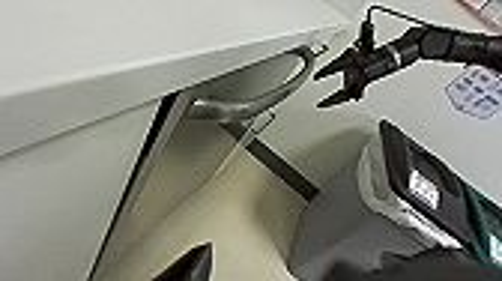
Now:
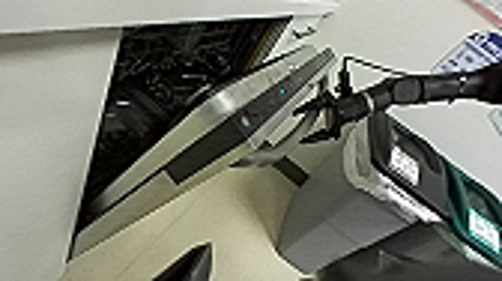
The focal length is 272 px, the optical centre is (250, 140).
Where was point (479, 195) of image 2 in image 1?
[495, 216]
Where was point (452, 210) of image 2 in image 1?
[473, 237]
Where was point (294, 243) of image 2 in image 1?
[305, 263]
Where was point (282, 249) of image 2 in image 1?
[293, 269]
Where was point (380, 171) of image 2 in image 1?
[398, 195]
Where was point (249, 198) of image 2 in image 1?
[259, 214]
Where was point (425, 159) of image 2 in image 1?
[441, 180]
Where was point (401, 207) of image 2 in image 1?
[421, 233]
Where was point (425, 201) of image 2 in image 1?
[445, 227]
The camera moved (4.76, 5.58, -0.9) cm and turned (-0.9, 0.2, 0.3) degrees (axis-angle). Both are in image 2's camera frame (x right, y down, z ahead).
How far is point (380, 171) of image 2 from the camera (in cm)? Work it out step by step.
Same point in image 1: (398, 195)
Lens distortion: small
Without the rotation = (398, 195) rotated by (0.9, -0.2, -0.3) degrees = (397, 190)
Disparity in y = 190 - 171 = 19 px
Pixels from centre = 190 - 140 = 50 px
Depth = (focal length * move down - pixels from centre * move ahead) / disparity = (272 * 5.58 - 50 * (-0.9)) / 19 = (1517.76 - (-45)) / 19 = 1562.76 / 19 = 82.3 cm
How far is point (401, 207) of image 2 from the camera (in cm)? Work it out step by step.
Same point in image 1: (421, 233)
Lens distortion: small
Without the rotation = (421, 233) rotated by (0.9, -0.2, -0.3) degrees = (419, 227)
Disparity in y = 227 - 207 = 20 px
Pixels from centre = 227 - 140 = 87 px
Depth = (focal length * move down - pixels from centre * move ahead) / disparity = (272 * 5.58 - 87 * (-0.9)) / 20 = (1517.76 - (-78.3)) / 20 = 1596.06 / 20 = 79.8 cm
